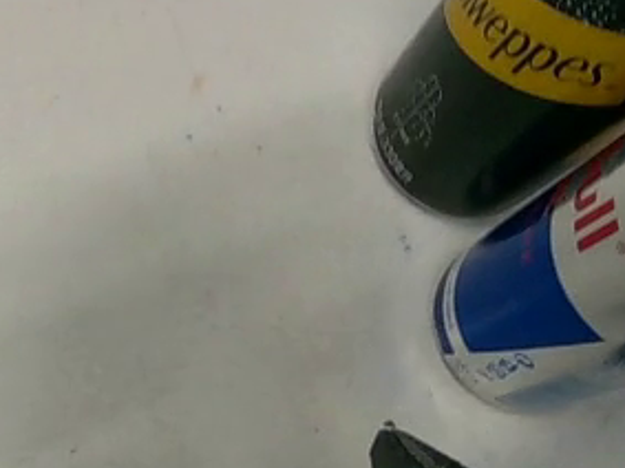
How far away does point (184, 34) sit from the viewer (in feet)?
0.890

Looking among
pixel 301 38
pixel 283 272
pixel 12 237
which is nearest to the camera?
pixel 12 237

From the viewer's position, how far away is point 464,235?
10.79 inches

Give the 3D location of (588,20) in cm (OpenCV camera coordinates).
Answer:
(5.2, -4.0, 18.4)

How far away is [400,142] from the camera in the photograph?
0.257 meters

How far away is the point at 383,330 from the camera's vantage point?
0.839 feet

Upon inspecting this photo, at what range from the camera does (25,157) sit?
24.2 centimetres

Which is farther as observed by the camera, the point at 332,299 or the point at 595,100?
the point at 332,299

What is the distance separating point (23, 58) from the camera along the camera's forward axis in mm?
253

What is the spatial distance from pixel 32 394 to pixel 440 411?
115 mm

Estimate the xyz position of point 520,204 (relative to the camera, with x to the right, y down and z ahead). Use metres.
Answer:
(0.058, -0.008, 0.265)

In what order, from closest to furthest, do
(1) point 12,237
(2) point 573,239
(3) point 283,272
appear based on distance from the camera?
(2) point 573,239
(1) point 12,237
(3) point 283,272

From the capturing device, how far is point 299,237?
0.848 feet

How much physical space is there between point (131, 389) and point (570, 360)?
110mm

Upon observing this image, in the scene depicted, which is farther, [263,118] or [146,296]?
[263,118]

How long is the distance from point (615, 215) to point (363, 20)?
5.24 inches

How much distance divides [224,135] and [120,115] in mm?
31

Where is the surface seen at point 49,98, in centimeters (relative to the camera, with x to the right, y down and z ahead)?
(-7.7, -4.0, 25.1)

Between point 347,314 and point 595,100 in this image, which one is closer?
point 595,100

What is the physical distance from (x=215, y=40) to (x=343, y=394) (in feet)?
0.376

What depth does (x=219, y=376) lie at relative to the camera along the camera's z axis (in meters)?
0.236

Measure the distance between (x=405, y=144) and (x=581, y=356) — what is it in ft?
0.261

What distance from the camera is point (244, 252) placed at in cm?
25.2
